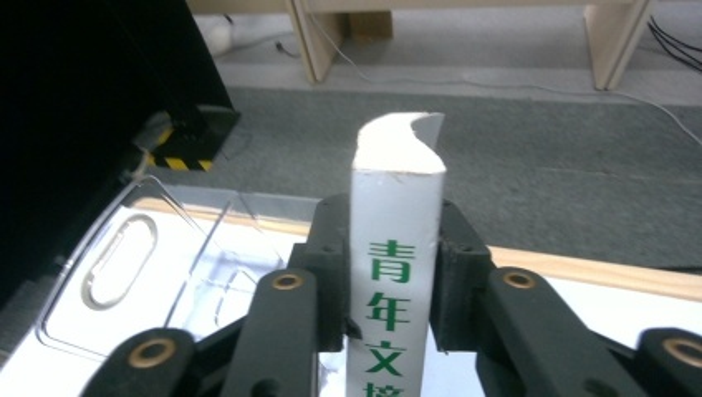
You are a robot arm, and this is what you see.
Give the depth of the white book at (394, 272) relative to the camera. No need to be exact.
81 mm
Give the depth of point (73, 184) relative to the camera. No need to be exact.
1249 mm
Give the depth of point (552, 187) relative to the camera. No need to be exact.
1146 mm
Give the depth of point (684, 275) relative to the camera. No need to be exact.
324 mm
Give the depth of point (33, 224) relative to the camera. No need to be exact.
1147 mm
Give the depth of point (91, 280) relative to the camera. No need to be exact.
266 mm
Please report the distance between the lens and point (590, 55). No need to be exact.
1493 mm
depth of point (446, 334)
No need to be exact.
81 mm
